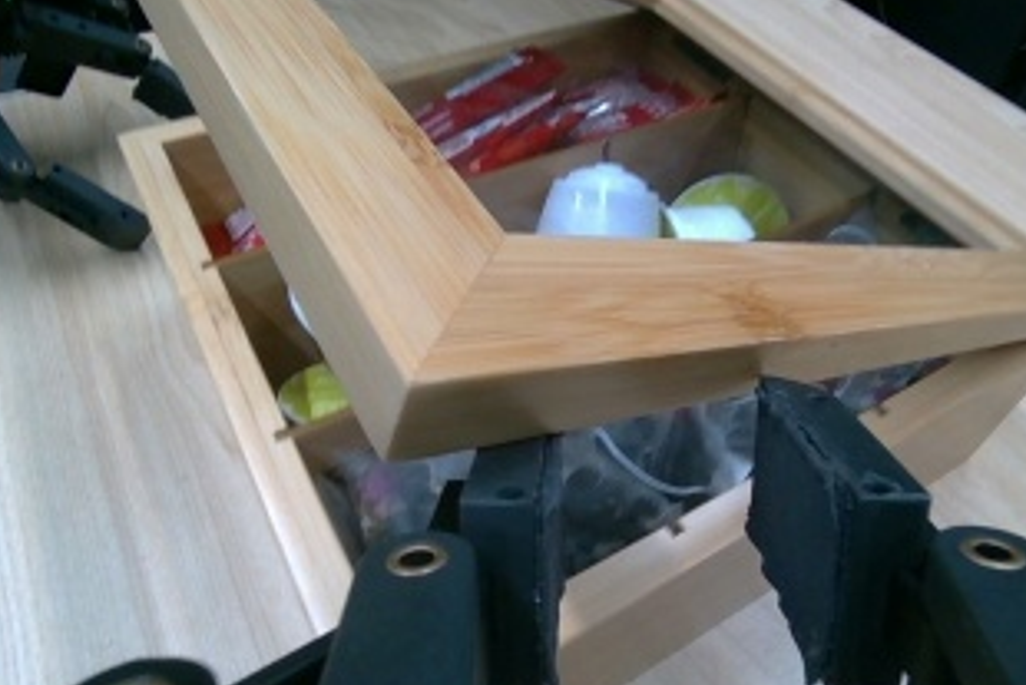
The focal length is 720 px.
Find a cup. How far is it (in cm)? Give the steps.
Position in the image: (600, 200)
Endpoints: (547, 200), (656, 200)
Size in pixels = 656 − 547 = 109 px
Physical size ≈ 3.7 cm
Depth = focal length × physical size ÷ size in pixels = 720 × 3.7 ÷ 109 = 24.4 cm
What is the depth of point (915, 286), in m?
0.170
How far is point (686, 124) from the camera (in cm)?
27.6
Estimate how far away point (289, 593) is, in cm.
22.5
